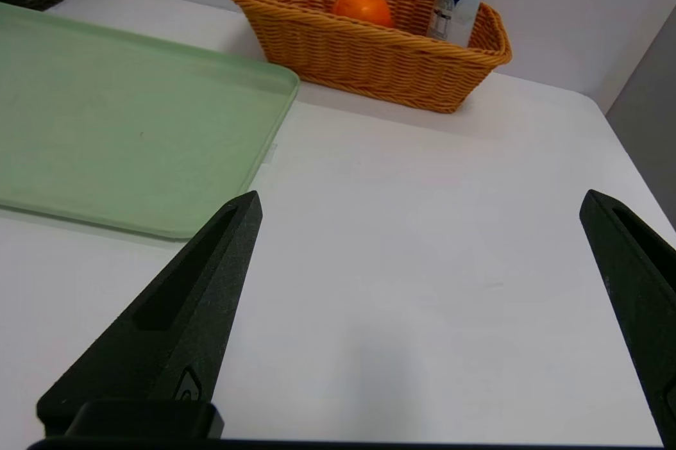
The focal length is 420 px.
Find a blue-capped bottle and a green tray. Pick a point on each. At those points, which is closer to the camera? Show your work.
Blue-capped bottle: pixel (453, 16), depth: about 44.8 cm
Green tray: pixel (125, 120), depth: about 36.2 cm
Compare the depths: 36.2 < 44.8
Closer to the camera: green tray
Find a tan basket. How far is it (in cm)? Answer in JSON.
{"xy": [381, 63], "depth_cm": 43.6}
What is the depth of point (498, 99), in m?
0.546
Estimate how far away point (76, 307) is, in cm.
23.6
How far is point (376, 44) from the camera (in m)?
0.411
